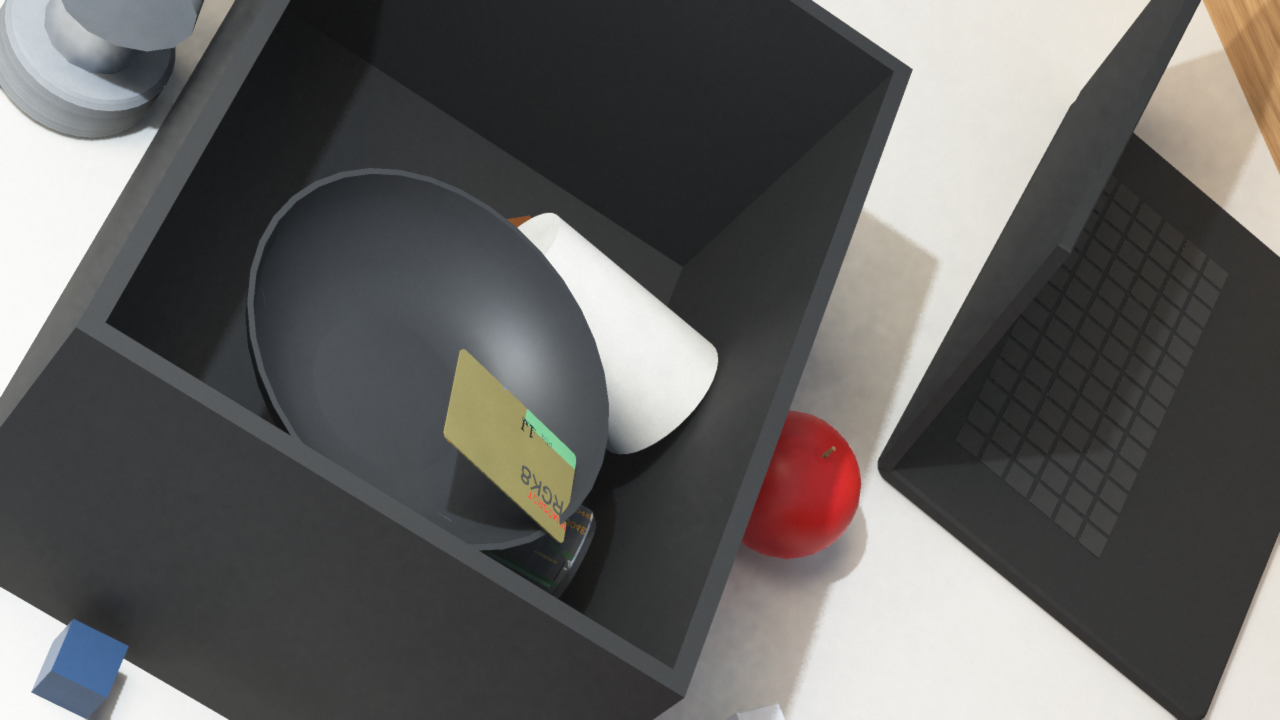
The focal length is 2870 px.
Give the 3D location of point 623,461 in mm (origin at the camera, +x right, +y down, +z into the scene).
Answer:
(-9, 53, 1498)

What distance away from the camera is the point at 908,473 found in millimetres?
1627

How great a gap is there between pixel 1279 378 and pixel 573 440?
639 millimetres

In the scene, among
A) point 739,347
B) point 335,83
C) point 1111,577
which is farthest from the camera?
point 1111,577

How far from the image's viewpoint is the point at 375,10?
1.544 meters

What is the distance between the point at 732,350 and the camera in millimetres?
1432

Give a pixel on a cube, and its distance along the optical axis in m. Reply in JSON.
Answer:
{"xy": [79, 669], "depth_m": 1.303}

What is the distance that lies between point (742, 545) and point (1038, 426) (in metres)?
0.231

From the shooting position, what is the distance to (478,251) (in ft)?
4.510

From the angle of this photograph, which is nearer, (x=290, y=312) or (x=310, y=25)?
(x=290, y=312)

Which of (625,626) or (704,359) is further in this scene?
(704,359)

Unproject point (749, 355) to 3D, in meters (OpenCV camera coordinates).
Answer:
(0.053, -0.002, 1.399)

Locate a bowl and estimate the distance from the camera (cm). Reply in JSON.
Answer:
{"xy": [396, 330], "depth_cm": 135.5}

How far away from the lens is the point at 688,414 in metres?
1.418

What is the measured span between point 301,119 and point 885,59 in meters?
0.317

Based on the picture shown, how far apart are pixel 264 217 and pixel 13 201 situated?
0.134 m

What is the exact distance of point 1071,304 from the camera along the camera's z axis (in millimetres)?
1753

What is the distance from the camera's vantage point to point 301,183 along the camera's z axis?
1518 millimetres

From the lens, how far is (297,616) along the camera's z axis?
4.170ft
